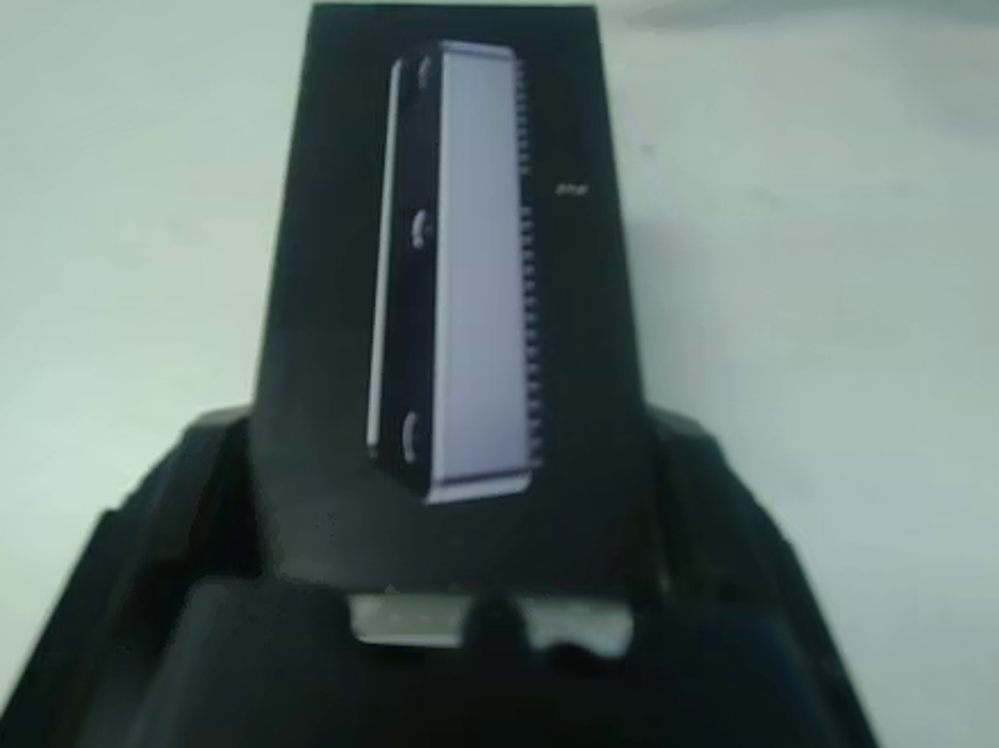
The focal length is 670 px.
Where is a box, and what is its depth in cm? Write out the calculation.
Location: (451, 419)
Edges: (271, 296), (628, 301)
Size in pixels = sqrt((628 - 271)^2 + (301 - 296)^2) = 357 px
True size ≈ 5.4 cm
Depth = focal length * true size / size in pixels = 670 * 5.4 / 357 = 10.1 cm
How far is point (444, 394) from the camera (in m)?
0.095
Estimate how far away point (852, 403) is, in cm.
17.1
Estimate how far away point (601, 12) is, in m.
0.201
